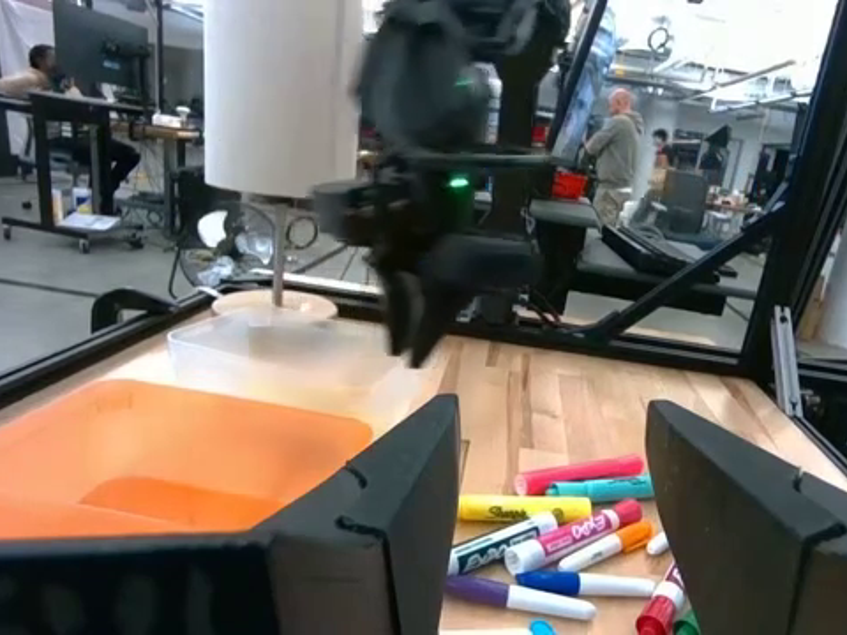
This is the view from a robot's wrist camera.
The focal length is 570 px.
Viewed through the wrist-mounted camera, the red highlighter at (x=627, y=466) is displaced vertically from the gripper's boresight by 20.5 centimetres down.
The distance separating the white-capped orange marker at (x=618, y=544) from the fingertips is 28.3 centimetres.
The gap from the gripper tips to the yellow marker at (x=489, y=508) is around 28.8 centimetres.
Before approaching the red marker at (x=666, y=602), the arm must first move 7.7 centimetres right and 19.7 centimetres down.
For the arm to point straight at the orange bin at (x=140, y=457), its up/down shift in the gripper's own frame is 16.4 centimetres down.
In this image, the orange bin at (x=140, y=457) sits on the gripper's left.
